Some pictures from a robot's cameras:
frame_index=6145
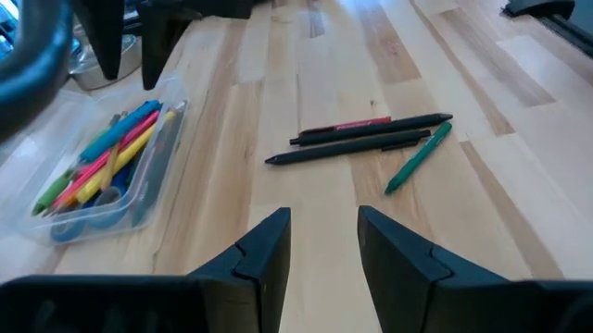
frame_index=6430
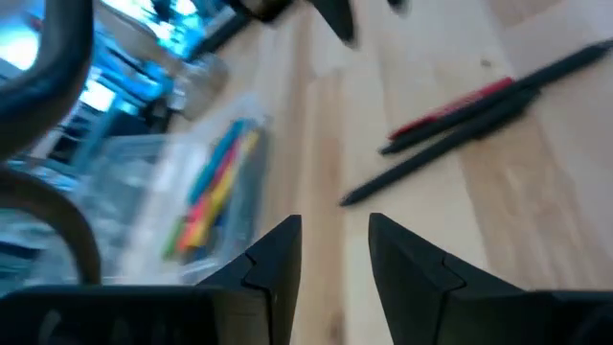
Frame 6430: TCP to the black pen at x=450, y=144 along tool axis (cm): 10
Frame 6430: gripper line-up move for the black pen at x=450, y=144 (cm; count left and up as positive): -8, 1
